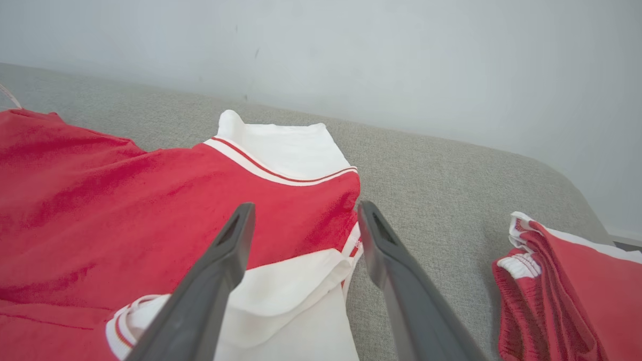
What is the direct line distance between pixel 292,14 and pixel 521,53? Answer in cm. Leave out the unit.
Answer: 36.5
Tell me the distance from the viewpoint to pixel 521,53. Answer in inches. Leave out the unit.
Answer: 16.7
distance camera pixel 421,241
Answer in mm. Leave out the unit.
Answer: 228
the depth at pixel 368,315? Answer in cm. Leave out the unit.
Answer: 17.9
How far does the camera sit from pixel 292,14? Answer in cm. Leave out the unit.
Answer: 42.6
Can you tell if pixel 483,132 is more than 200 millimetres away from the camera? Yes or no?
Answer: yes
